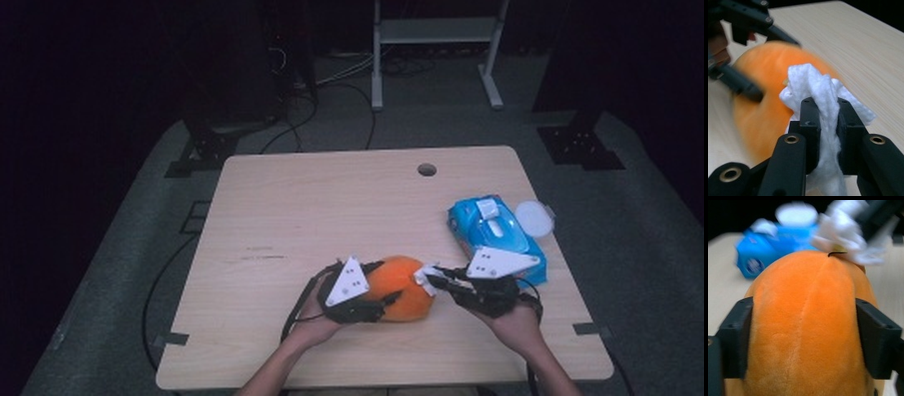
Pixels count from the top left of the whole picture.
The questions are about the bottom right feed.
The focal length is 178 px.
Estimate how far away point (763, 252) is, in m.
0.306
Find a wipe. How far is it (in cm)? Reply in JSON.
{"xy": [847, 234], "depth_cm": 10.9}
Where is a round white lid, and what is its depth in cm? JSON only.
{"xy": [796, 214], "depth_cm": 38.2}
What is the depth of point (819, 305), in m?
0.079
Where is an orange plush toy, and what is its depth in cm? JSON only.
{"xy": [808, 322], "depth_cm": 7.5}
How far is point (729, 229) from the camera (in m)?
1.284
